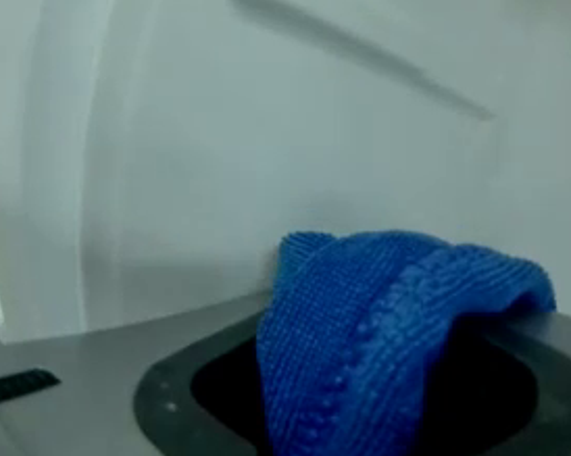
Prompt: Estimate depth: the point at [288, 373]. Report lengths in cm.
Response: 7.7cm

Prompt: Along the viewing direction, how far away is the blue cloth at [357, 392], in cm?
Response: 6.9cm

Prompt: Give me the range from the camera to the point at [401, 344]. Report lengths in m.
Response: 0.068m

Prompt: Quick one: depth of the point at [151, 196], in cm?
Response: 9.0cm

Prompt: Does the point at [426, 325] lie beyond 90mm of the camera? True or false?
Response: False

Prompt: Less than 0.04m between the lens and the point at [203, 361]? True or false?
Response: False

